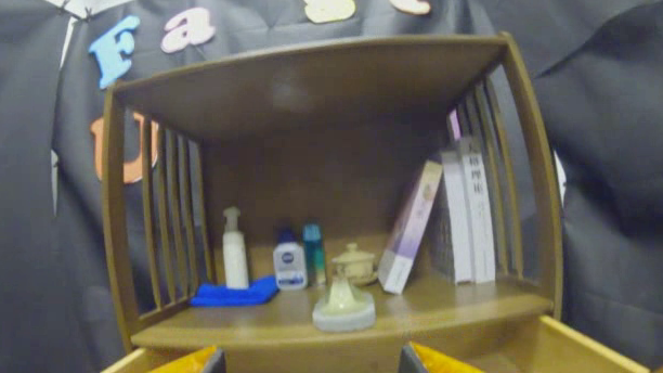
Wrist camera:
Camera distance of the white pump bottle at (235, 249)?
In camera coordinates, the white pump bottle at (235, 249) has a depth of 65.5 centimetres.
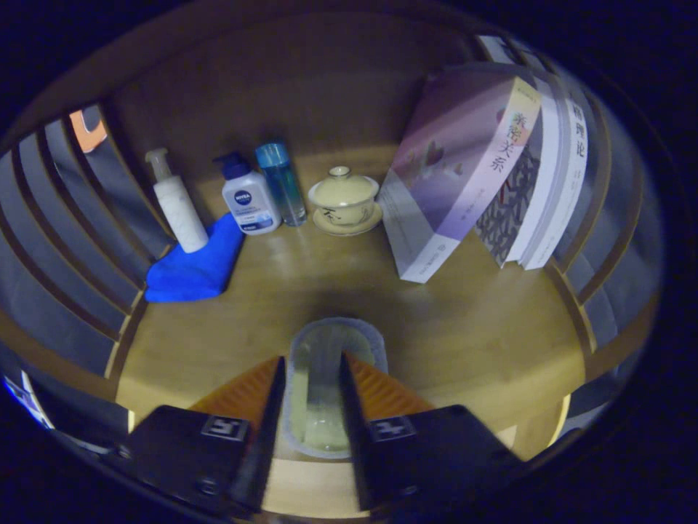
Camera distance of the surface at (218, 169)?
In camera coordinates, the surface at (218, 169) has a depth of 25.9 centimetres.
